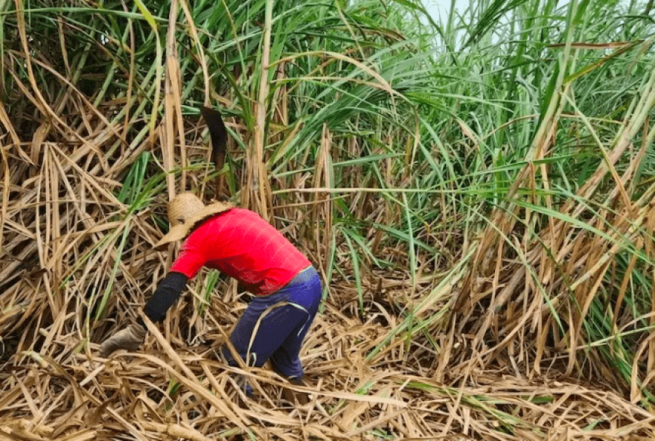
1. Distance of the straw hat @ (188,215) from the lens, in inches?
181.3 in or so.
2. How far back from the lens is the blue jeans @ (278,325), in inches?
It's roughly 185.5 in from the lens.
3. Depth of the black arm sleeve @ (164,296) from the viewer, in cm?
Close to 443.8 cm.
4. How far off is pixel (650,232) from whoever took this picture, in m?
It's about 4.935 m away.
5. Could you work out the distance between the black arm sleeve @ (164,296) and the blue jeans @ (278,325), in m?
Approximately 0.602 m.
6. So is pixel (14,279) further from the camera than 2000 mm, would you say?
Yes.
